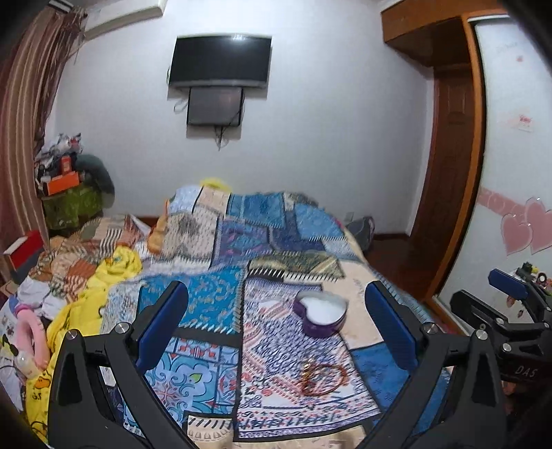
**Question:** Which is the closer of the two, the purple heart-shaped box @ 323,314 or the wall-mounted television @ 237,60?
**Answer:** The purple heart-shaped box.

